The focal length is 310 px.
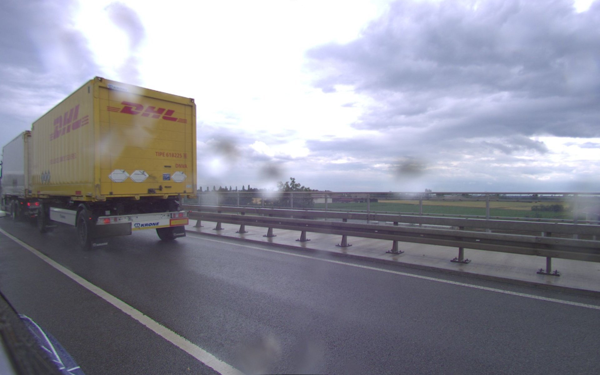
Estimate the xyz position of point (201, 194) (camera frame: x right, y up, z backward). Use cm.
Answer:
(-203, -17, -672)

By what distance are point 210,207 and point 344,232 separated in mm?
3147

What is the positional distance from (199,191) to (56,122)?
19.6ft

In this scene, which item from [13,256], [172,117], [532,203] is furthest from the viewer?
[532,203]

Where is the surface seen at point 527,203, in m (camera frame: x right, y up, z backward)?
(5.99, -0.43, -8.05)

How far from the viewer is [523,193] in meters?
7.99

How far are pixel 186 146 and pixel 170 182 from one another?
82 centimetres

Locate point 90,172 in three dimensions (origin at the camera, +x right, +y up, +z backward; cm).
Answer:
(-470, 31, -715)

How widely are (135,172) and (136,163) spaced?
161 millimetres

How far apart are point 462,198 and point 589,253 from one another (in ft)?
14.4

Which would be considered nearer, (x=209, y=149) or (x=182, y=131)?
(x=182, y=131)

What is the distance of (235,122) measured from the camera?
7.49 metres

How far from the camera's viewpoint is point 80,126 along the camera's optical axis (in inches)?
301

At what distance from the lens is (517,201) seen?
8.04 meters

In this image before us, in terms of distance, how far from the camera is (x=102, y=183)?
663cm

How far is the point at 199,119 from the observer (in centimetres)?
674

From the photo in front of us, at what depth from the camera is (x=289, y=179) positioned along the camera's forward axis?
172 ft

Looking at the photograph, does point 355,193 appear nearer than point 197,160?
No

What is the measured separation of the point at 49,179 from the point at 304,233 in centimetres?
819

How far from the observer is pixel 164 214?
6.35 meters

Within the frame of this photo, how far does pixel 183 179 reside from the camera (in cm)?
643

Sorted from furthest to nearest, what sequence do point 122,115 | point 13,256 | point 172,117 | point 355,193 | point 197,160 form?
point 355,193 → point 13,256 → point 197,160 → point 172,117 → point 122,115

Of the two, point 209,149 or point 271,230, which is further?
point 271,230
